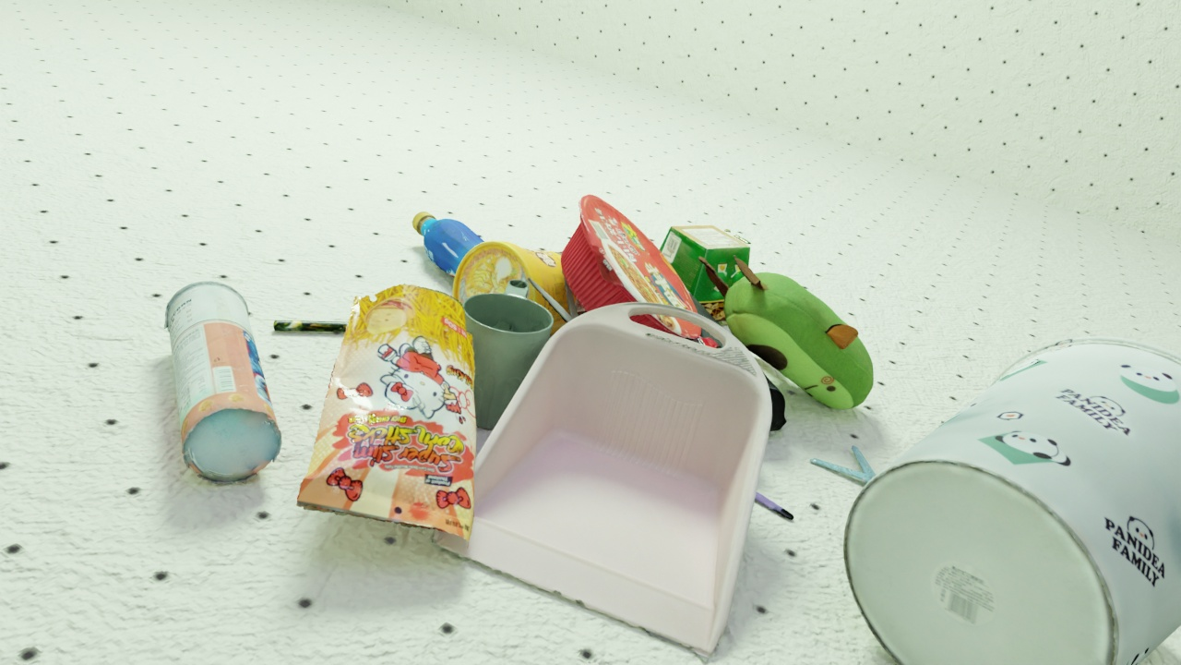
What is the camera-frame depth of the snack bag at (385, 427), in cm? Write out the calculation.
Edge pixels: (395, 285), (397, 523)
Actual size across the view ≈ 18.1 cm
Size in pixels = √((397 - 395)² + (523 - 285)²) = 238 px
Focal length ≈ 850 px
Distance from the camera = focal length · actual size / size in pixels = 850 · 18.1 / 238 = 64.6 cm
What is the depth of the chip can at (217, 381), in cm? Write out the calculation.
Edge pixels: (210, 281), (236, 482)
Actual size across the view ≈ 16.7 cm
Size in pixels = √((236 - 210)² + (482 - 281)²) = 203 px
Distance from the camera = focal length · actual size / size in pixels = 850 · 16.7 / 203 = 69.9 cm
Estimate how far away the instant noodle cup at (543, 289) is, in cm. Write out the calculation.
Edge pixels: (453, 276), (575, 315)
Actual size across the view ≈ 14.1 cm
Size in pixels = √((575 - 453)² + (315 - 276)²) = 128 px
Distance from the camera = focal length · actual size / size in pixels = 850 · 14.1 / 128 = 93.6 cm
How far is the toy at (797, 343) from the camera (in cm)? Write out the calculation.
Edge pixels: (700, 261), (871, 390)
Actual size across the view ≈ 23.6 cm
Size in pixels = √((871 - 700)² + (390 - 261)²) = 214 px
Distance from the camera = focal length · actual size / size in pixels = 850 · 23.6 / 214 = 93.7 cm
